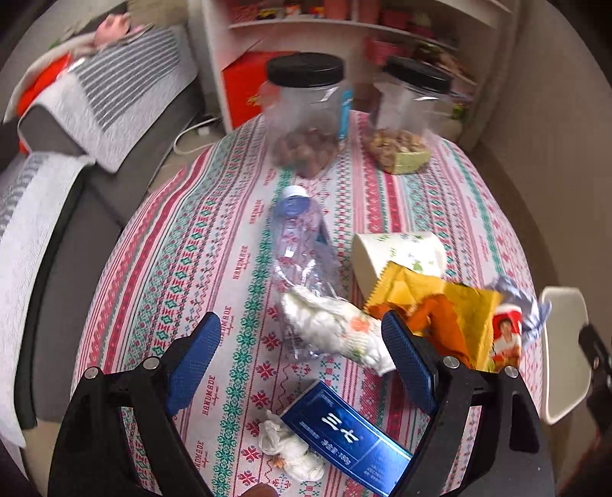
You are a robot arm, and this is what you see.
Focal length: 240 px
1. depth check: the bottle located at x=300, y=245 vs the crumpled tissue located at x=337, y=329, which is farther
bottle
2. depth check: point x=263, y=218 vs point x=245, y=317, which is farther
point x=263, y=218
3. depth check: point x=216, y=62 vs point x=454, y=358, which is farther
point x=216, y=62
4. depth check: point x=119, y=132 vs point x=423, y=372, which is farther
point x=119, y=132
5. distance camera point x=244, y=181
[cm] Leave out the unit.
33
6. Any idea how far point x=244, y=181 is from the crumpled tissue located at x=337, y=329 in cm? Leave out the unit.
27
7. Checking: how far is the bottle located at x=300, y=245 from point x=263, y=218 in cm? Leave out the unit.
6
